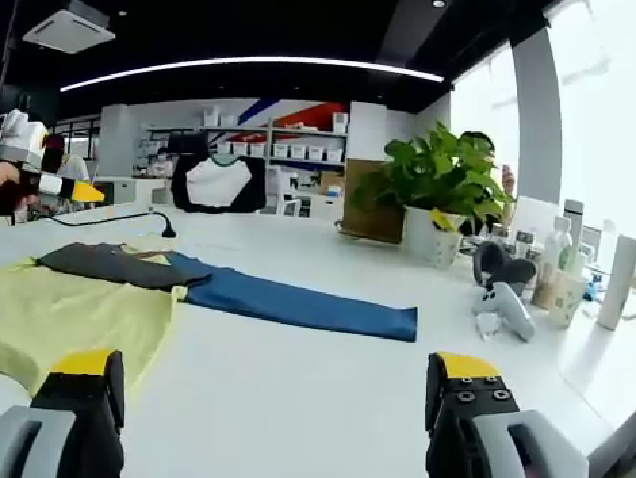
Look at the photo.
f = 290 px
What's the 3D distance the spot at pixel <417, 115> to the spot at pixel <242, 133>? Answer in a sentence.
The estimated distance from the spot at pixel <242, 133> to the spot at pixel <417, 115> is 140.3 inches.
Which is the more distant of the spot at pixel <196, 248> and the spot at pixel <242, 133>? Answer in a sentence.
Of the spot at pixel <196, 248> and the spot at pixel <242, 133>, the one sitting further away is the spot at pixel <242, 133>.
the spot at pixel <274, 286> further than 40 inches from cam
Reply YES or NO.
NO
Work out how far the spot at pixel <255, 378> is from the camera's viewpoint. Answer in a sentence.
From where the picture was taken, the spot at pixel <255, 378> is about 8.9 inches away.
